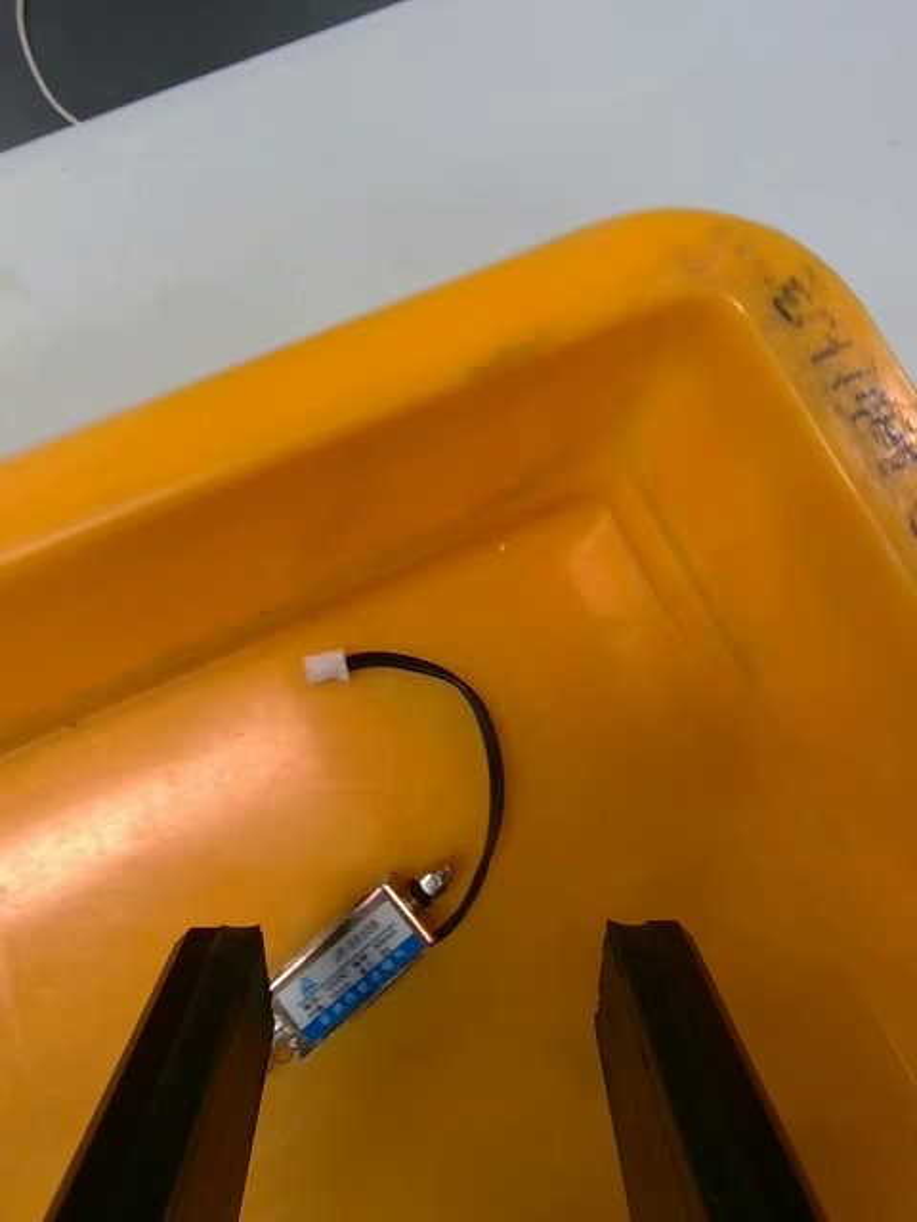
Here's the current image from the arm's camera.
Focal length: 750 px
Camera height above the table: 0.158 m
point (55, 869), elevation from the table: 0.000 m
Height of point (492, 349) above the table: 0.069 m
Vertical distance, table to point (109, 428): 0.069 m
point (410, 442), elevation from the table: 0.058 m
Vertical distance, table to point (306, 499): 0.053 m
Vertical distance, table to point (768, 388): 0.067 m
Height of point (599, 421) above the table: 0.039 m
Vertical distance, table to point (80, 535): 0.067 m
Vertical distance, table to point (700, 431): 0.048 m
